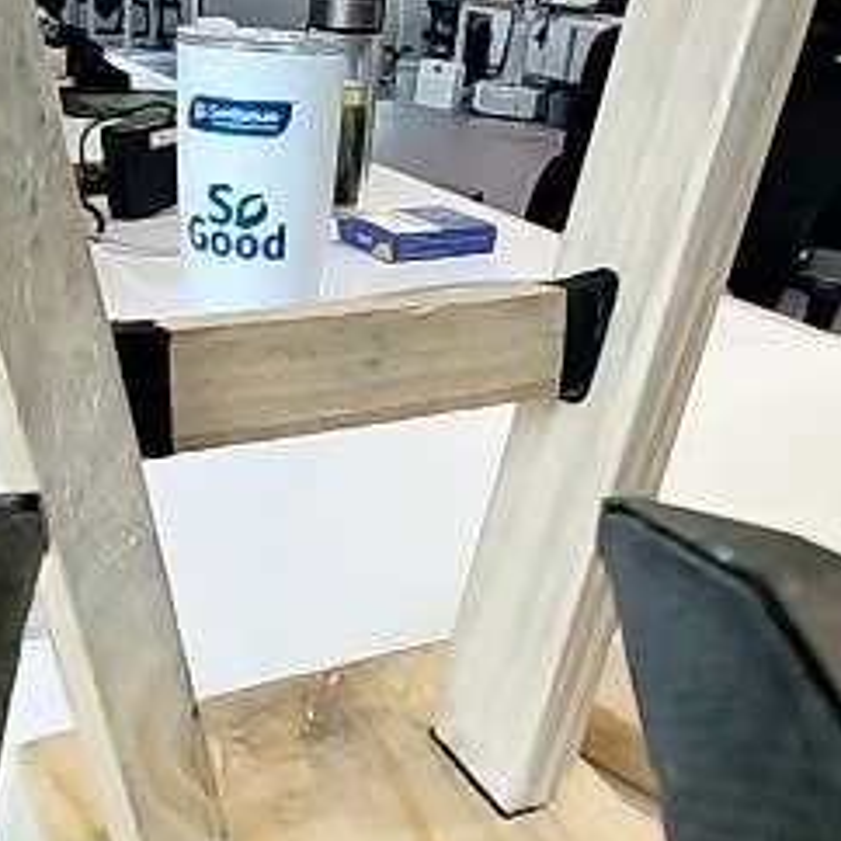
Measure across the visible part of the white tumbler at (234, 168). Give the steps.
Actual span ≈ 8.0 cm
Opposite edges: (178, 168), (335, 168)
Span in the image = 335 - 178 = 157 px
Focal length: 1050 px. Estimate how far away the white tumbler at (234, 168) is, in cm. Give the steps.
Depth = focal length * actual span / span in the image = 1050 * 8.0 / 157 = 53.5 cm
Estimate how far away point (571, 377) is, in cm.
23.8
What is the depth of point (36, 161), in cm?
15.7
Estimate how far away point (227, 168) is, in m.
0.523
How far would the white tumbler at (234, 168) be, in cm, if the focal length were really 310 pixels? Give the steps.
Depth = focal length * actual span / span in the image = 310 * 8.0 / 157 = 15.8 cm
